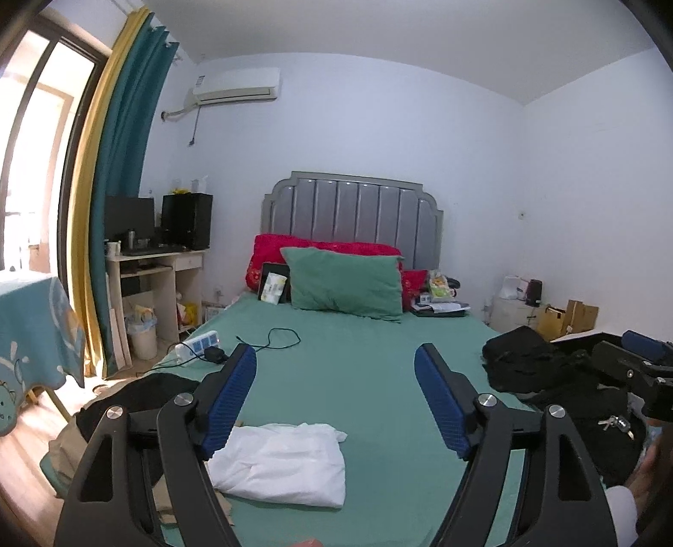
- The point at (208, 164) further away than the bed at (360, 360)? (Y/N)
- Y
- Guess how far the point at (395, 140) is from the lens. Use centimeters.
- Around 196.4 cm
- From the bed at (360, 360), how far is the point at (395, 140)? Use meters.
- Around 1.810 m
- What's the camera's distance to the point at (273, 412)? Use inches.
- Around 22.4 in
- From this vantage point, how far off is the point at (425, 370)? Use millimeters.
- Around 113 mm
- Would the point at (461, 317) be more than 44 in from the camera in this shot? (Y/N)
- Y
